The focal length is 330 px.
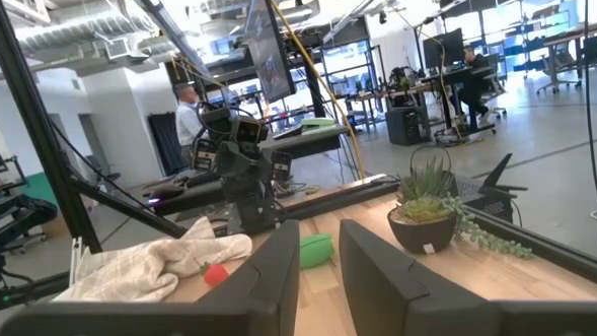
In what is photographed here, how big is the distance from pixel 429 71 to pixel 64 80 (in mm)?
5239

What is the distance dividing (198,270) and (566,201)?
8.727 feet

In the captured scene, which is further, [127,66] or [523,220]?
[127,66]

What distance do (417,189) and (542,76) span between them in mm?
6589

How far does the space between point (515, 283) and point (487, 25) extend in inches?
232.81

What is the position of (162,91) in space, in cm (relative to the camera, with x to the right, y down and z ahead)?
(-221.2, -123.5, 530.1)

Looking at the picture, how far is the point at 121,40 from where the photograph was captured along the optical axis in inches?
164.01

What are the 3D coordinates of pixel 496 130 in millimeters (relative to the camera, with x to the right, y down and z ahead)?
(2804, -531, 4692)

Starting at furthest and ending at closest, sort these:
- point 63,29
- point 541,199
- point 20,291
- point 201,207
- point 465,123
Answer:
point 465,123 > point 63,29 > point 541,199 > point 201,207 > point 20,291

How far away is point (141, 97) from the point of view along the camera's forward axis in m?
5.220

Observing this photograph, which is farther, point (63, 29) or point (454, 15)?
point (454, 15)

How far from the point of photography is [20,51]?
61.6 cm

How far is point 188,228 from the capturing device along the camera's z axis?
2.538ft

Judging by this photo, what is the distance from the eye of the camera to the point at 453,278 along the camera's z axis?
432 mm

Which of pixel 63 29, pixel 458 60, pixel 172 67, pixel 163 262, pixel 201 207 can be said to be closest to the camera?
pixel 163 262

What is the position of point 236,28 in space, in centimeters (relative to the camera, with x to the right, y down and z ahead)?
(-89.7, -200.8, 475.1)

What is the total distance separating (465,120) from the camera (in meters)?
4.874

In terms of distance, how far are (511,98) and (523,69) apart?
19.17 inches

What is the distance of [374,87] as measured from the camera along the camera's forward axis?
543.9cm

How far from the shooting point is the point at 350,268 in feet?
0.321

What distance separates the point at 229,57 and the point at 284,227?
5.312m

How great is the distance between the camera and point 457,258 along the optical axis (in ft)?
1.550
